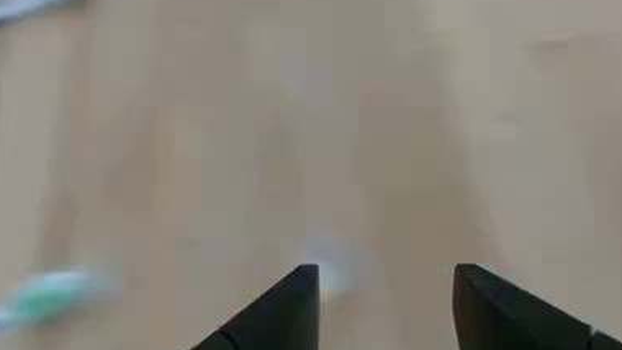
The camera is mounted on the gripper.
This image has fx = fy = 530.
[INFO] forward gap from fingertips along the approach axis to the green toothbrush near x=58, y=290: 9.2 centimeters
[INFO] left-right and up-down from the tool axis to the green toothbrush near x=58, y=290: left 12.4 centimeters; down 5.7 centimeters
